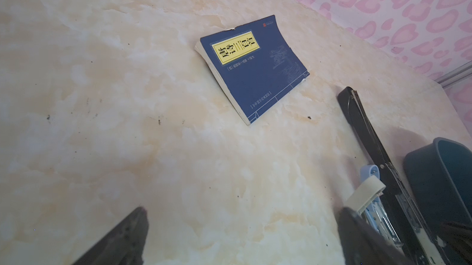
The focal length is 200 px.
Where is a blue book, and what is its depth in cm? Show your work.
Location: (253, 63)
Edge pixels: (232, 28), (279, 99)
Span in the image = sqrt((279 - 232)^2 + (99 - 28)^2) = 85 px
True span: about 12.7 cm
Distance from the camera = focal length * true span / span in the image = 200 * 12.7 / 85 = 29.9 cm
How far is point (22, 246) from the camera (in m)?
0.14
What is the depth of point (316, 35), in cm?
48.9
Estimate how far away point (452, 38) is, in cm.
62.8
